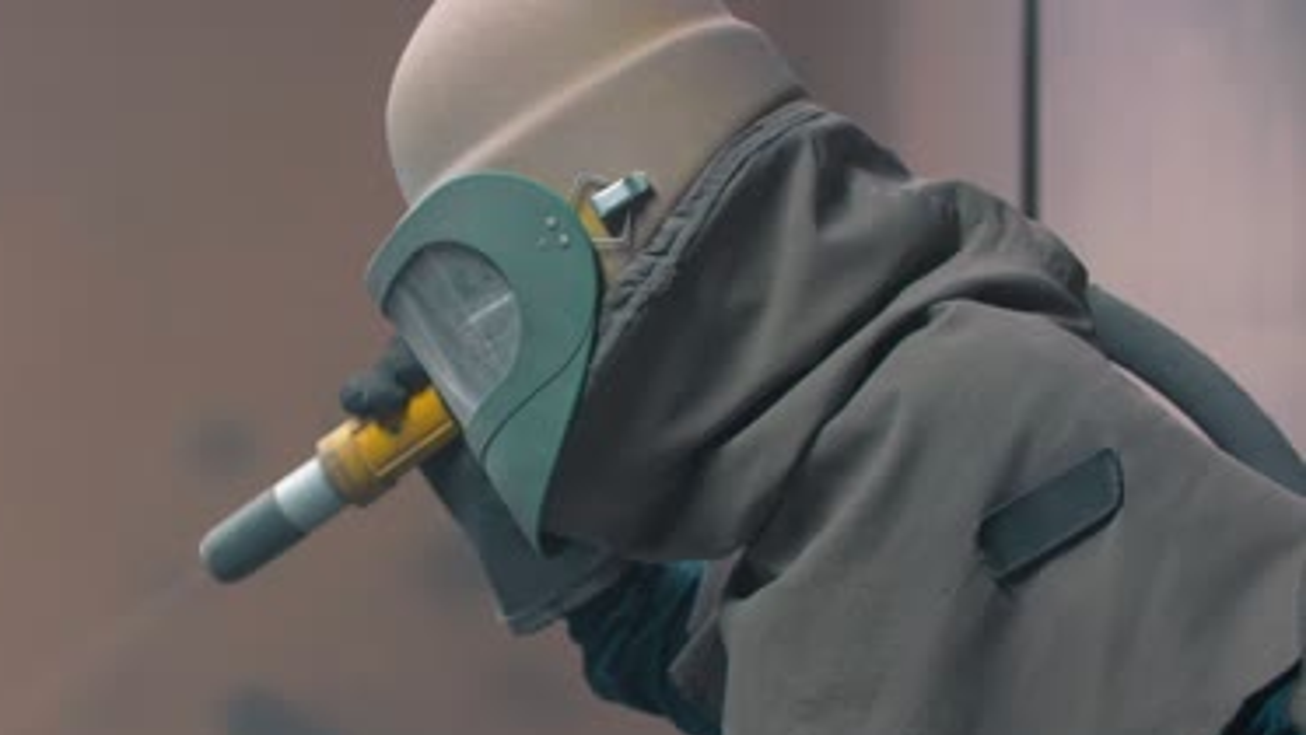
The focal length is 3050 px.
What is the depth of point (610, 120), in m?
1.924
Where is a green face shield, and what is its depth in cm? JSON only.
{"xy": [498, 320], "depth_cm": 193.3}
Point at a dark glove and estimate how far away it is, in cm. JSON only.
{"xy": [488, 512], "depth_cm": 219.5}
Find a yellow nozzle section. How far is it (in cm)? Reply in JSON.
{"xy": [386, 446], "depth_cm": 216.1}
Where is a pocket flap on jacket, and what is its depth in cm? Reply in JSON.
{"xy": [1052, 516], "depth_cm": 173.5}
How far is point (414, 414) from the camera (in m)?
2.154
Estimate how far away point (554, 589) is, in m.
2.168
